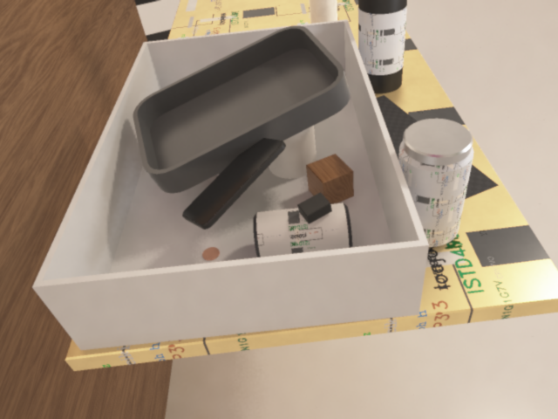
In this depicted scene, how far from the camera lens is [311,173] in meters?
0.677

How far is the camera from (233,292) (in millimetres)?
498

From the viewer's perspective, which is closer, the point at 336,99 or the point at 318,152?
the point at 336,99

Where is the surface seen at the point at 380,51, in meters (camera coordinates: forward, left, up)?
(0.857, -0.189, 0.292)

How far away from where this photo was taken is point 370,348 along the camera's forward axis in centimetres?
142.1

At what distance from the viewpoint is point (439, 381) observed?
131.6cm

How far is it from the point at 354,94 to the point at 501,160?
141.4 centimetres

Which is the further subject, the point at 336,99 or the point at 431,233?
the point at 336,99

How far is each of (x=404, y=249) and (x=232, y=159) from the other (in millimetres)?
278

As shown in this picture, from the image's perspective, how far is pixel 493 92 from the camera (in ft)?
7.882

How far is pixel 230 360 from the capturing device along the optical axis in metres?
1.456

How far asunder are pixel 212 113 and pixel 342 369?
94.9cm

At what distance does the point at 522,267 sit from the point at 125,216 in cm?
56.2

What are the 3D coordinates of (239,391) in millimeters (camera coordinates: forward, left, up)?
(1377, 116, -534)

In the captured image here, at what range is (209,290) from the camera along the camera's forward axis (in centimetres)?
49.4

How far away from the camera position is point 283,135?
636 mm
